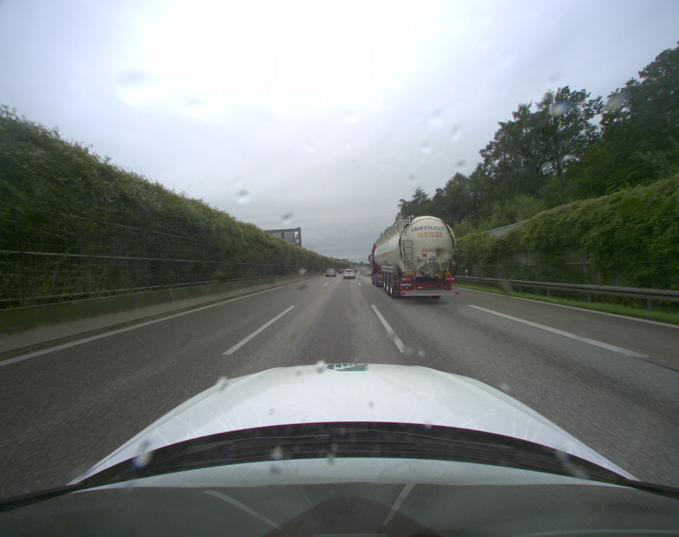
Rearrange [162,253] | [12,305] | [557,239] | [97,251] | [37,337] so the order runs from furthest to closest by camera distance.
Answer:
[557,239] → [162,253] → [97,251] → [12,305] → [37,337]

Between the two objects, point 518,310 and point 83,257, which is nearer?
point 83,257

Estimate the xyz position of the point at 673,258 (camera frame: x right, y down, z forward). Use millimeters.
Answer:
(10958, -280, 8444)

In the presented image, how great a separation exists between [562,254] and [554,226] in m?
1.68

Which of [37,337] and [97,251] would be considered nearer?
[37,337]

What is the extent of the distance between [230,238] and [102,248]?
7649 mm

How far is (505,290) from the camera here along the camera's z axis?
17.3 m

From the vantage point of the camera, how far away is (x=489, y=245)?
60.8 feet

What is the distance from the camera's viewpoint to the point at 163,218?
30.8 feet

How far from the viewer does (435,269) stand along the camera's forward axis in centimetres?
976

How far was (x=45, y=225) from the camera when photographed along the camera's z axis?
571cm

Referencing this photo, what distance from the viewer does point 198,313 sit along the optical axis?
901 cm

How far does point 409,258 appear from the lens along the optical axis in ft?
31.0

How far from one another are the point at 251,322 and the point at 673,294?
12.2 metres

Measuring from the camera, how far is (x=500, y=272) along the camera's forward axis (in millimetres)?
19369

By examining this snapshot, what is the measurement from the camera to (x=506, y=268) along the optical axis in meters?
17.5

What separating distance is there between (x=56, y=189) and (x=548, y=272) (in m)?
19.9

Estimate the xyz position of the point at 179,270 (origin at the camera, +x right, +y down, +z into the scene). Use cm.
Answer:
(-718, 14, 1105)

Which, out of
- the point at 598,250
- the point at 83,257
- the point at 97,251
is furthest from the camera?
the point at 598,250

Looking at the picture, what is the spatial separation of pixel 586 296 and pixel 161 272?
745 inches

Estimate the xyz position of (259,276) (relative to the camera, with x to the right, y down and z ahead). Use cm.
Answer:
(-679, 74, 2046)

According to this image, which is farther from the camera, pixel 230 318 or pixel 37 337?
pixel 230 318

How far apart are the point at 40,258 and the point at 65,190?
1.73 m
